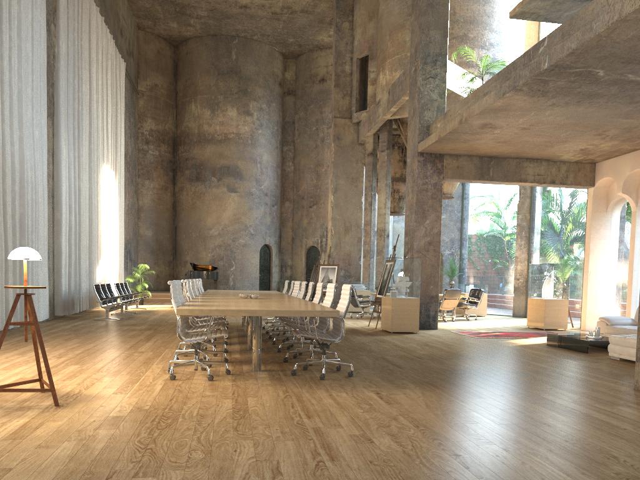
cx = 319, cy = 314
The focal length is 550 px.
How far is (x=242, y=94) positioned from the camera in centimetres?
2424

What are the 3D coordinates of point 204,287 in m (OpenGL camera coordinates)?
(-5.22, 1.19, -24.71)

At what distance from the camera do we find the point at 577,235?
34.0m

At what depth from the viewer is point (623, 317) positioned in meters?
9.90

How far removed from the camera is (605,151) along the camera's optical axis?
1143 cm

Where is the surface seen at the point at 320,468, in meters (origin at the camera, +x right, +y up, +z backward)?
(0.01, -0.88, -3.13)

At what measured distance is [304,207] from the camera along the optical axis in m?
26.0

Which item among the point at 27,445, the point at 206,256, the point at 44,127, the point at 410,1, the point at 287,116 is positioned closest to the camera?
the point at 27,445

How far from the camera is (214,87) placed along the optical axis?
24067 mm

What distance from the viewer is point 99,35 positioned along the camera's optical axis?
16.0 m

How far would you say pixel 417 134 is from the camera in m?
11.9

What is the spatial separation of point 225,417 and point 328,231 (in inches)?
608

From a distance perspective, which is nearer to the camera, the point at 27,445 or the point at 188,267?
the point at 27,445

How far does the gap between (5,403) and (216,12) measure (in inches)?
852

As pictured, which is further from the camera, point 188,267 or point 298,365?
point 188,267

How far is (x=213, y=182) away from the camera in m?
24.3

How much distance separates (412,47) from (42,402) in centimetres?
1109

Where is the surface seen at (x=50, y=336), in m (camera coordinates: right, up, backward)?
(-4.56, -0.38, -9.28)

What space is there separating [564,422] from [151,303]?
18483 mm

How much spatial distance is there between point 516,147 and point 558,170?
6.03 ft

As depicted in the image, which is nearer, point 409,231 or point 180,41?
point 409,231

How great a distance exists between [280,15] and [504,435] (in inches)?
881

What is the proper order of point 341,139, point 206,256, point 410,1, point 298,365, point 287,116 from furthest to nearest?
point 287,116 > point 206,256 > point 341,139 > point 410,1 > point 298,365
